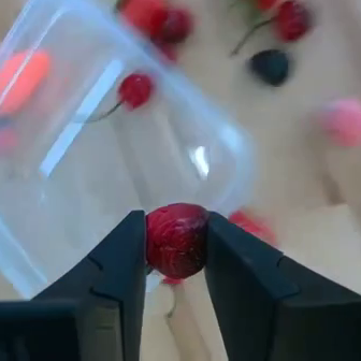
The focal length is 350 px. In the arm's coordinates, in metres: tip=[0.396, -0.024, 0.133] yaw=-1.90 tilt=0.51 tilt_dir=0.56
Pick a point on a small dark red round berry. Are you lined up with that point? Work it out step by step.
Small dark red round berry: at (177, 239)
Going straight down, the gripper lands at: (183, 228)
Offset right in the image: about 0.004 m
Offset up in the image: about 0.001 m
Image right, in the arm's axes = (cos(yaw), sin(yaw)) = (cos(-1.90), sin(-1.90)) = (-0.323, -0.946)
Image up, in the arm's axes = (-sin(yaw), cos(yaw)) = (0.946, -0.323)
Move = offset right * image right + offset up * image up = 0.004 * (-0.323, -0.946) + 0.001 * (0.946, -0.323) = (0.000, -0.004) m
Target = tip + move = (0.396, -0.024) + (0.000, -0.004) = (0.396, -0.028) m
Distance to move = sqrt(0.000^2 + (-0.004)^2) = 0.004 m
Lined up (within 0.02 m)? 0.004 < 0.02, so yes
